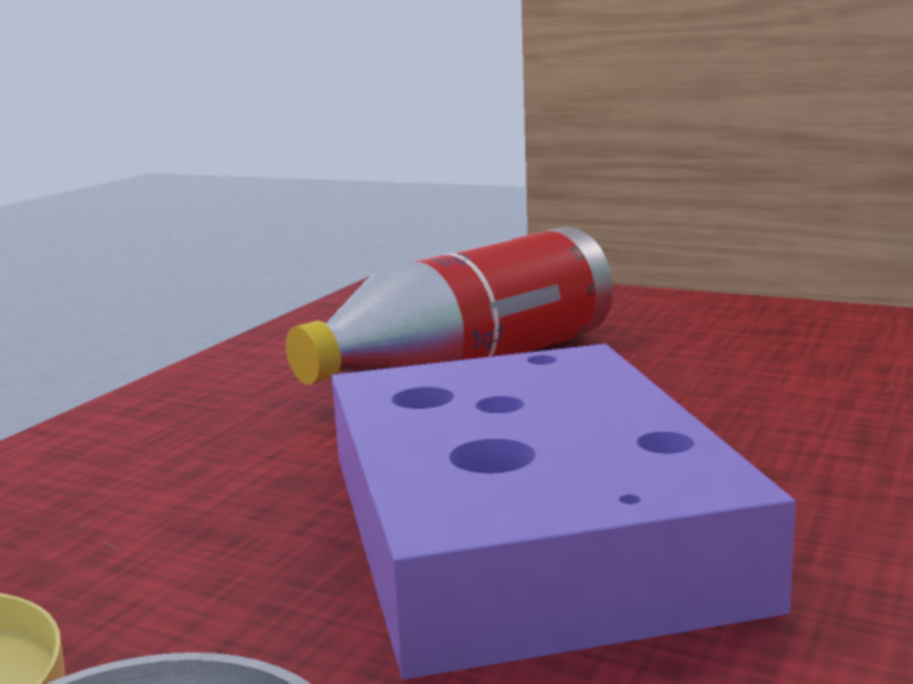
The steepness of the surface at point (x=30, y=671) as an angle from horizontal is 0°.
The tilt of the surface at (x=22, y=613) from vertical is 1°.
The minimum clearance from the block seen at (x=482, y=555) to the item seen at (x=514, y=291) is 5 centimeters.
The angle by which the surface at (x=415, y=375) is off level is 0°.
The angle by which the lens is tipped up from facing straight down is 73°.
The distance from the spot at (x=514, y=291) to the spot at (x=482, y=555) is 27 centimeters.
